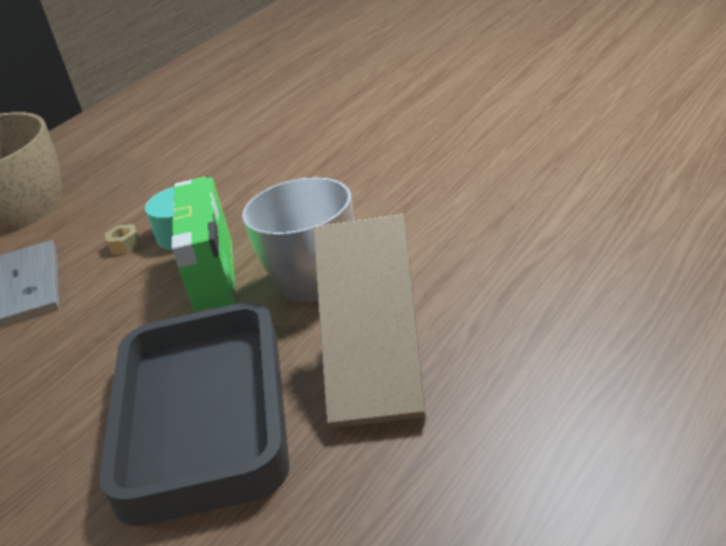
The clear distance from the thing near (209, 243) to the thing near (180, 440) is 0.03 m.
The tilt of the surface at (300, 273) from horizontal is 79 degrees.
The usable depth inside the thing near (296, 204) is 0.06 m.
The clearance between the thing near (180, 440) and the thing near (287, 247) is 0.03 m.
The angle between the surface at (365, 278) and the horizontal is 35 degrees.
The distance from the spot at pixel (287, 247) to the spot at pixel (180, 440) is 0.15 m.
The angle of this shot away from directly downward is 58 degrees.
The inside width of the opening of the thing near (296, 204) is 0.08 m.
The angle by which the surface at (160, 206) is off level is 0 degrees.
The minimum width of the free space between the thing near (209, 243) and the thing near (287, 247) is 0.02 m.
